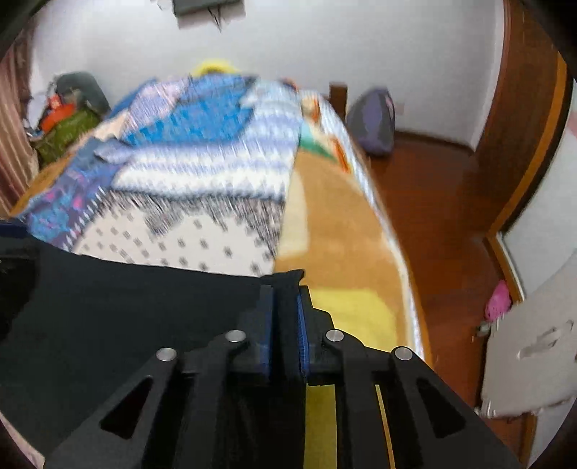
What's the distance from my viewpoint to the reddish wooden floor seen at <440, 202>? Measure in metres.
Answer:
approximately 1.012 meters
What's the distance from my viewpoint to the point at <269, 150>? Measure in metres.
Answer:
approximately 0.257 meters
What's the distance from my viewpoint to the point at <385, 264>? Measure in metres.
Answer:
approximately 0.192 meters
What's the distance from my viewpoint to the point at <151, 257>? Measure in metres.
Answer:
approximately 0.176 meters
